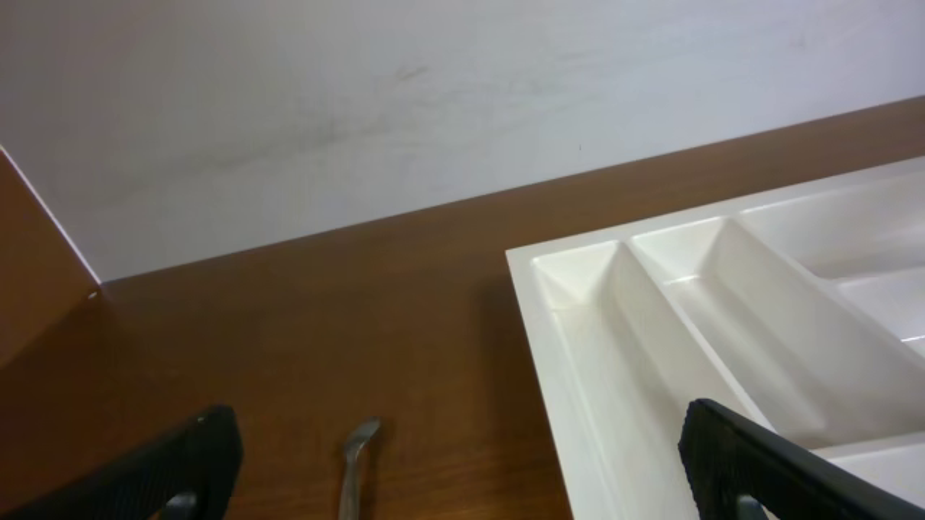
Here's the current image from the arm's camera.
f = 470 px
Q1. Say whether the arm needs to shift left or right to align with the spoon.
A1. left

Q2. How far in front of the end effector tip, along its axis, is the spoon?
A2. 16.6 cm

